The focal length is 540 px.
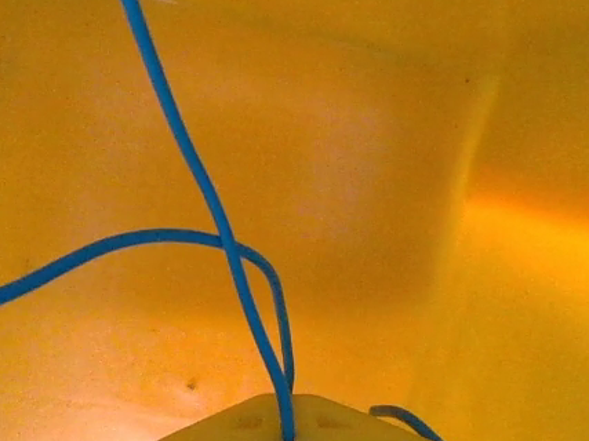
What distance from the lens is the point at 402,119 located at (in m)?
0.12

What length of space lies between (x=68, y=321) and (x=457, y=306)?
0.281 feet

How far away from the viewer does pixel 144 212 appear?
114 mm

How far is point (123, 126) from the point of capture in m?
0.11

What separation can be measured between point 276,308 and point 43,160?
0.188 feet

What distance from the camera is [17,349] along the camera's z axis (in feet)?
0.38

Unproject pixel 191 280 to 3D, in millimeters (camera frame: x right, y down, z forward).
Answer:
(-23, 13, 118)

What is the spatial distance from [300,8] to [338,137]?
0.03 metres

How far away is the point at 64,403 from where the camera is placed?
11.9 cm

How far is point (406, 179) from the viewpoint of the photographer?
11.9 centimetres

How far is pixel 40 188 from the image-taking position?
11.1 cm

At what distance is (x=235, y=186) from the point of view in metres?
0.12

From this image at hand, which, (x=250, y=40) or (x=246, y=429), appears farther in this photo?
(x=250, y=40)

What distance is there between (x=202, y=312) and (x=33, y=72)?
0.06 meters

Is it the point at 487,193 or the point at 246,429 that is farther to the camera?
the point at 487,193

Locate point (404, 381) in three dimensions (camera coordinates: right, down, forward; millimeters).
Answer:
(26, 37, 125)
